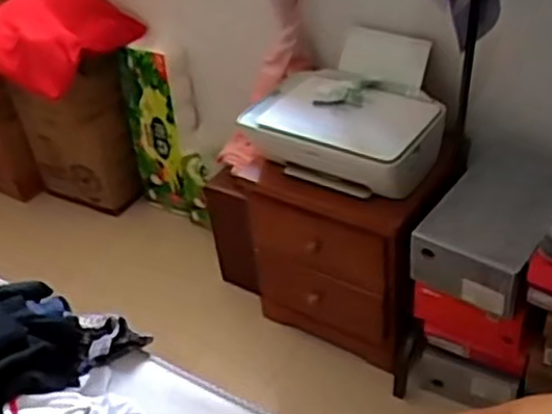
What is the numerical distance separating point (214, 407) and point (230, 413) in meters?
0.03

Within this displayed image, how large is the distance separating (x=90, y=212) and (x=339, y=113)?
112.5 centimetres

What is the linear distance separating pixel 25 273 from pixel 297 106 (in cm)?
145.3

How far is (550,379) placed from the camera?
4.768 feet

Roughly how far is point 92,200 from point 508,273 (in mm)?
1419

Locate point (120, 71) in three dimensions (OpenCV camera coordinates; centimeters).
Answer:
(-44.2, -38.5, 207.7)

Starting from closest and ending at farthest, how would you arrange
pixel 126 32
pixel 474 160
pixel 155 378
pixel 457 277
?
pixel 155 378 → pixel 457 277 → pixel 474 160 → pixel 126 32

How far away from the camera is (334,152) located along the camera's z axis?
147.6 centimetres

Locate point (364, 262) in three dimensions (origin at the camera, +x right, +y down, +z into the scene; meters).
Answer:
(0.191, 0.120, 1.568)

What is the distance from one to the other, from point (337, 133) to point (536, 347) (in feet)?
1.90

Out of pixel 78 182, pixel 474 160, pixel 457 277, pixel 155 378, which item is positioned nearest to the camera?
pixel 155 378

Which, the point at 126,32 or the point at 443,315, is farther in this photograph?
the point at 126,32

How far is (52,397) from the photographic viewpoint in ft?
3.72

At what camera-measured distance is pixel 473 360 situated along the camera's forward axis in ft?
5.11

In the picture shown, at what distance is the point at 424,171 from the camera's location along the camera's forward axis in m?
1.53

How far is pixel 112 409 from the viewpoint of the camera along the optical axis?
116.4 centimetres

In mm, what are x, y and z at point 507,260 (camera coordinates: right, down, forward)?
(426, 98, 1324)

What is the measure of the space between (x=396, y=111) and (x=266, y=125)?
0.28 metres

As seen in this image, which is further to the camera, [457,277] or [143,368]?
[457,277]

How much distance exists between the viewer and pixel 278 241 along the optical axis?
65.25 inches

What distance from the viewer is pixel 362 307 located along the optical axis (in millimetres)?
1658

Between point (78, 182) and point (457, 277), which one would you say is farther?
point (78, 182)

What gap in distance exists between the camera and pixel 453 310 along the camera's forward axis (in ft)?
4.87
